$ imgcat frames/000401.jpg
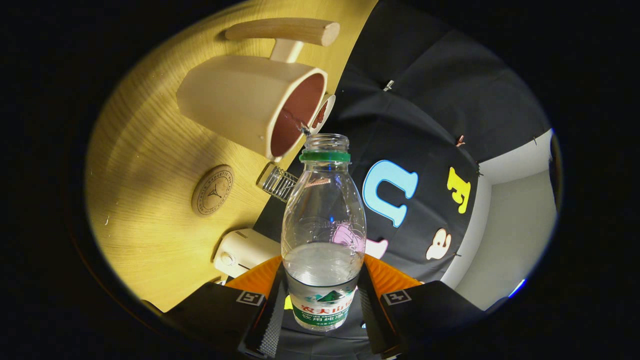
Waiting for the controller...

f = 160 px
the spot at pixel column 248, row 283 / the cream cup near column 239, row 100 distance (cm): 12.1
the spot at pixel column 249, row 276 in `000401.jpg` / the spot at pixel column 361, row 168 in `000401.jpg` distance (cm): 71.8
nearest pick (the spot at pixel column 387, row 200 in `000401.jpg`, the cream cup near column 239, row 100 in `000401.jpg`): cream cup near column 239, row 100 in `000401.jpg`
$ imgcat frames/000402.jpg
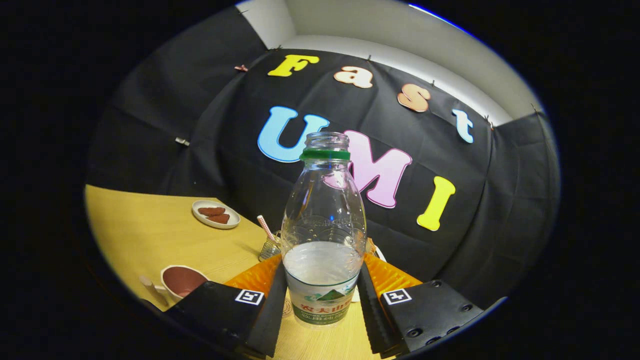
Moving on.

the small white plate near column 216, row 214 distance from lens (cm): 53.7
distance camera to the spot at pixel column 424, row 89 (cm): 72.9
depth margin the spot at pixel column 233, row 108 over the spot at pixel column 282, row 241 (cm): 69.0
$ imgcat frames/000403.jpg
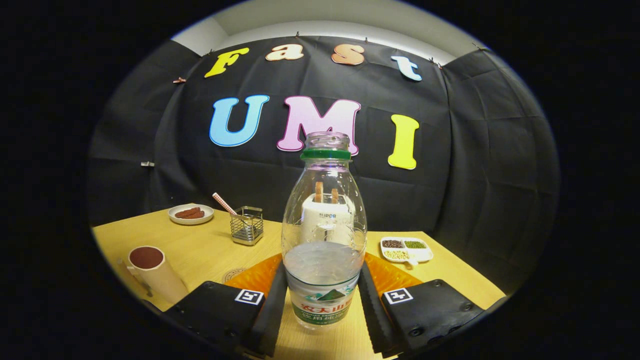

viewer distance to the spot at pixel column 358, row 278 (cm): 10.3
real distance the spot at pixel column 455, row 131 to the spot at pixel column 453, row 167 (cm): 24.9
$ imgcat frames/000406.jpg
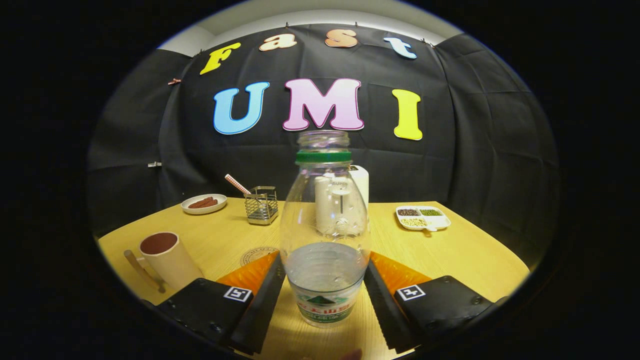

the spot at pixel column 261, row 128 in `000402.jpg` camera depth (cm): 74.9
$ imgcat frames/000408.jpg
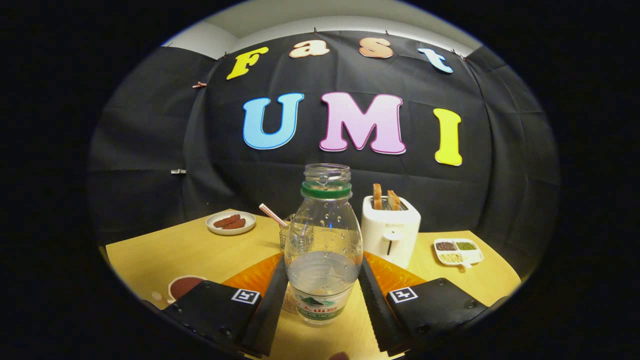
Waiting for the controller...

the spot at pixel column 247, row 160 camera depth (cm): 71.6
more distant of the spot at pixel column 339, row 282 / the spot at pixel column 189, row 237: spot at pixel column 189, row 237
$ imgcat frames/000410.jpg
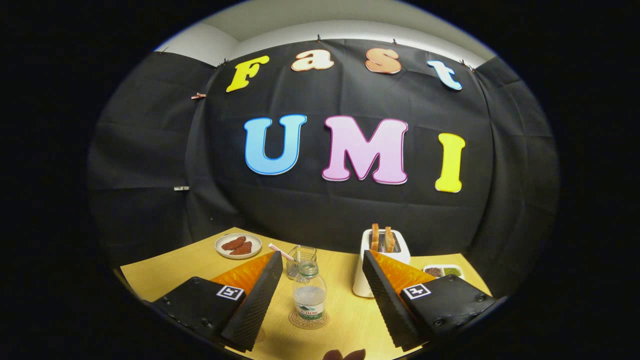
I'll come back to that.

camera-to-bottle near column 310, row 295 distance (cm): 19.2
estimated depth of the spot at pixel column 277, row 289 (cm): 36.7
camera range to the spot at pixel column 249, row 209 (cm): 76.1
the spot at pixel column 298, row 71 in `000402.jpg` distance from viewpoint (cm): 79.0
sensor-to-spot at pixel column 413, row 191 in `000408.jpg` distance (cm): 58.8
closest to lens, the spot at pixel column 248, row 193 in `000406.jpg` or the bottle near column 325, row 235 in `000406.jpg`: bottle near column 325, row 235 in `000406.jpg`
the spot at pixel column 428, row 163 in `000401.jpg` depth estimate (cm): 84.9
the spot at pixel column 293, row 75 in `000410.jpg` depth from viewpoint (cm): 65.0
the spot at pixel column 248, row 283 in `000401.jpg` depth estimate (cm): 8.2
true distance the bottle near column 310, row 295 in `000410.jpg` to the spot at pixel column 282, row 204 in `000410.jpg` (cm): 54.9
